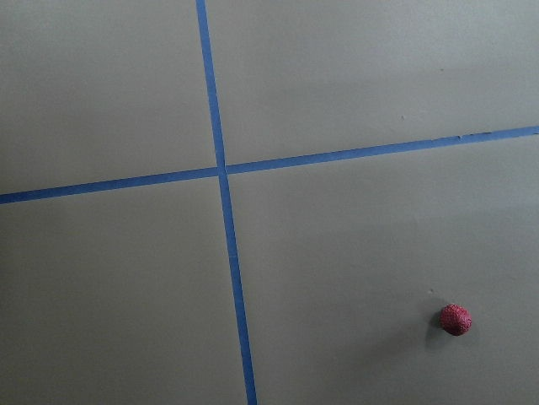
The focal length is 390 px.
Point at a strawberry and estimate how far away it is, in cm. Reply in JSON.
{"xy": [455, 319], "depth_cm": 39.0}
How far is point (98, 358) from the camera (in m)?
0.403
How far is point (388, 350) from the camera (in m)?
0.415
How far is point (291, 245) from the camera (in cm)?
41.9
